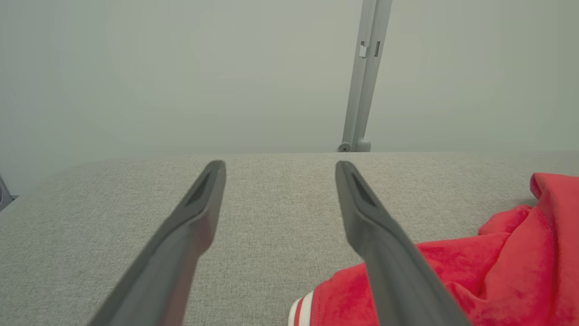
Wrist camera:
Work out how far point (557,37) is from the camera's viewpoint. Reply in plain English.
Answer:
From the viewpoint of this photo, point (557,37) is 69.4 centimeters away.
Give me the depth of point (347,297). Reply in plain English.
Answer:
The z-distance from the camera to point (347,297) is 20.4 centimeters.
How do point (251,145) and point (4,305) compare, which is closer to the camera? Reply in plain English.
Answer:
Of point (251,145) and point (4,305), the camera is closer to point (4,305).
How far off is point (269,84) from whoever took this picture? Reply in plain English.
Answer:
In camera coordinates, point (269,84) has a depth of 67.4 centimeters.
